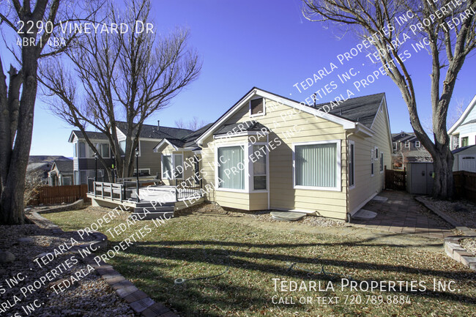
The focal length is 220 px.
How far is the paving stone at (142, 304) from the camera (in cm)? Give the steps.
Opposite edges: (132, 309), (154, 301)
True size ~ 29.6 cm
Apparent size = sqrt((154 - 132)**2 + (309 - 301)**2) = 23 px
Depth = focal length * true size / apparent size = 220 * 29.6 / 23 = 283.1 cm
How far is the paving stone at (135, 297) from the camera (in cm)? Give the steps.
Opposite edges: (125, 299), (144, 292)
True size ~ 27.7 cm
Apparent size = sqrt((144 - 125)**2 + (299 - 292)**2) = 20 px
Depth = focal length * true size / apparent size = 220 * 27.7 / 20 = 304.7 cm
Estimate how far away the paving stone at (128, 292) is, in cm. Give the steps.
Opposite edges: (117, 294), (137, 289)
True size ~ 29.5 cm
Apparent size = sqrt((137 - 117)**2 + (294 - 289)**2) = 21 px
Depth = focal length * true size / apparent size = 220 * 29.5 / 21 = 309.0 cm
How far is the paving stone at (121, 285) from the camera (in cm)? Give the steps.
Opposite edges: (111, 286), (131, 282)
True size ~ 30.4 cm
Apparent size = sqrt((131 - 111)**2 + (286 - 282)**2) = 20 px
Depth = focal length * true size / apparent size = 220 * 30.4 / 20 = 334.4 cm
